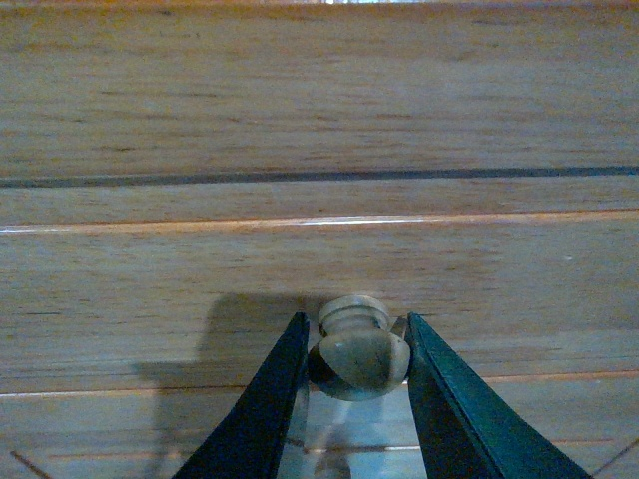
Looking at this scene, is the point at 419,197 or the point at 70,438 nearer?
the point at 419,197

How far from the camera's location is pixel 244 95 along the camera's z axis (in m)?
0.064

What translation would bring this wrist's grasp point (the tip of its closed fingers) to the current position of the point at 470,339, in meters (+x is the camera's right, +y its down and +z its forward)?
(0.034, 0.005, 0.011)

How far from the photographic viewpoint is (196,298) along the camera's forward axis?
96 millimetres

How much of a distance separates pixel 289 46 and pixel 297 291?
0.178ft

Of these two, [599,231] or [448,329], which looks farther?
[448,329]

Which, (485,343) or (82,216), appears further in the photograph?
(485,343)

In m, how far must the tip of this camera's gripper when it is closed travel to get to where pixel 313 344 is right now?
0.011

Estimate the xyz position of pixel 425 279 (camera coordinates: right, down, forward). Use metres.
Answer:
(0.025, 0.008, 0.095)

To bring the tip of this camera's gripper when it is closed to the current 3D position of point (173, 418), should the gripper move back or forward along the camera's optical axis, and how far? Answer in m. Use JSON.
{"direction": "forward", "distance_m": 0.044}

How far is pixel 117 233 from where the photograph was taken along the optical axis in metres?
0.081

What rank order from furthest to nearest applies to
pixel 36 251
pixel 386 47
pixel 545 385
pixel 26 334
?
pixel 545 385
pixel 26 334
pixel 36 251
pixel 386 47

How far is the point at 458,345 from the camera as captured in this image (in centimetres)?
11.4

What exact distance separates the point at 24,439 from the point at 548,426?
0.210 meters

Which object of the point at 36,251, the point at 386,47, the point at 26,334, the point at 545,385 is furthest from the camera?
the point at 545,385

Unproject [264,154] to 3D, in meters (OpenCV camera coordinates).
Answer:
(-0.010, -0.016, 0.071)

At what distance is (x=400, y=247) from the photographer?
87 millimetres

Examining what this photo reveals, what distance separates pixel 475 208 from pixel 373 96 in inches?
1.27

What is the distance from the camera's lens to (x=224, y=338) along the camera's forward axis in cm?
10.9

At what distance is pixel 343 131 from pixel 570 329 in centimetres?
9.3

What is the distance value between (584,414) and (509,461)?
127mm

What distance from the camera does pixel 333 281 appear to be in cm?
9.4

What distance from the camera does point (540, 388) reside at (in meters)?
0.136

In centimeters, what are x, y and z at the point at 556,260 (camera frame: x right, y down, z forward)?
(5.5, 0.4, 9.2)

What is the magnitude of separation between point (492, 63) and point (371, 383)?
6.6 centimetres

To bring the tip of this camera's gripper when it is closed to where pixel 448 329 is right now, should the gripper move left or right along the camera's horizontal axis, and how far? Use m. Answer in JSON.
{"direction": "right", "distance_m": 0.027}

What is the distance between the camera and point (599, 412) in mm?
154
